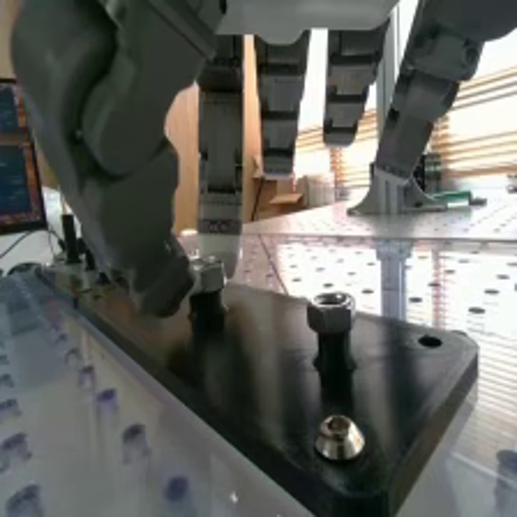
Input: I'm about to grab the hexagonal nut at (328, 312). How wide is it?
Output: I'd estimate 12 mm.
